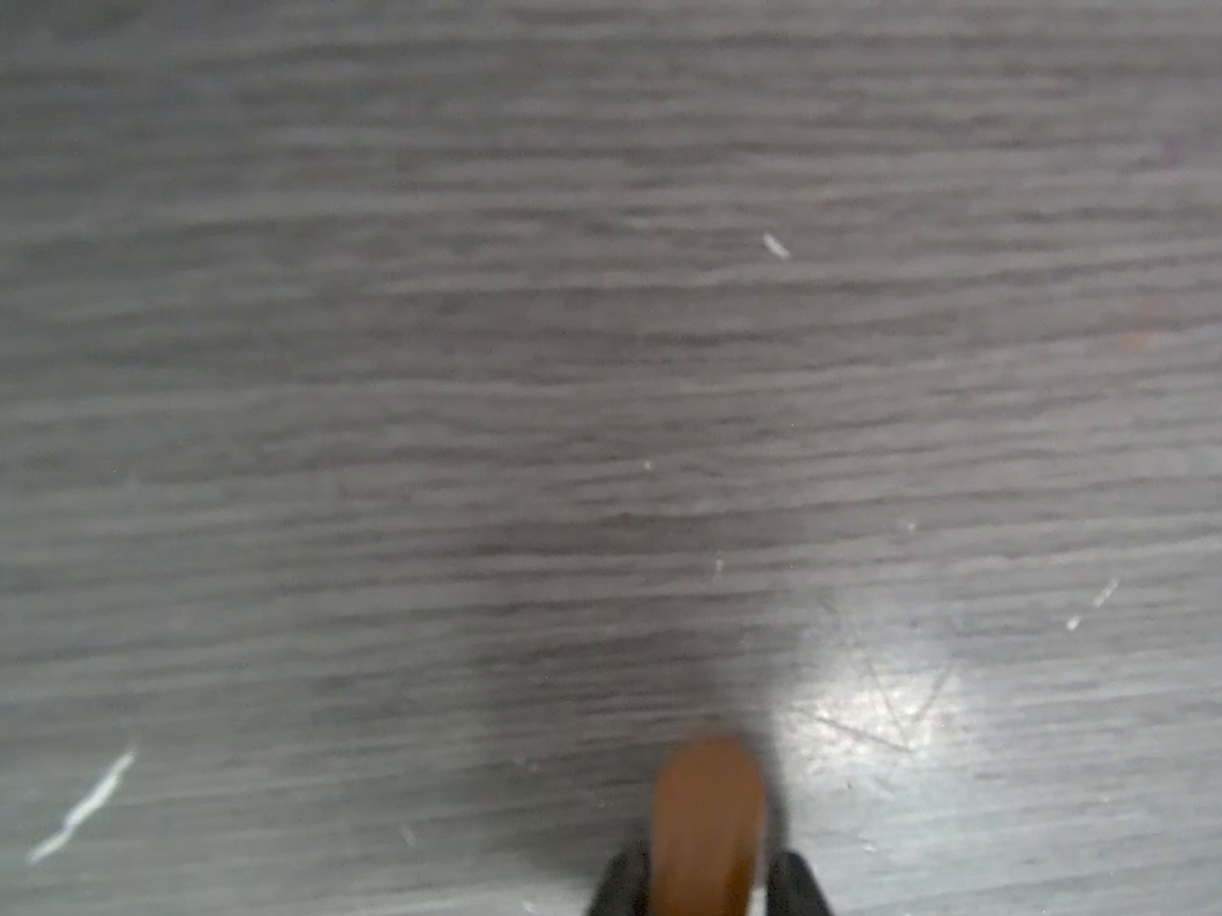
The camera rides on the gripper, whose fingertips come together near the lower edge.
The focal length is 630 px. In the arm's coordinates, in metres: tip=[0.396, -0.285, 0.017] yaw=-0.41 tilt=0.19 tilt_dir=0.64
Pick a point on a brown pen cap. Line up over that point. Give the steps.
Brown pen cap: pixel (701, 875)
Spot straight below the gripper: (698, 898)
Offset right in the image ≈ 0.000 m
Offset up in the image ≈ 0.011 m
Image right, in the arm's axes = (cos(yaw), sin(yaw)) = (cos(-0.41), sin(-0.41)) = (0.917, -0.399)
Image up, in the arm's axes = (-sin(yaw), cos(yaw)) = (0.399, 0.917)
Move = offset right · image right + offset up · image up = 0.000 · (0.917, -0.399) + 0.011 · (0.399, 0.917) = (0.004, 0.010) m
New position = tip + move = (0.396, -0.285) + (0.004, 0.010) = (0.400, -0.275) m
Distance to move = √(0.004² + 0.010²) = 0.011 m
Already lined up (within 0.02 m)? 0.011 < 0.02, so yes
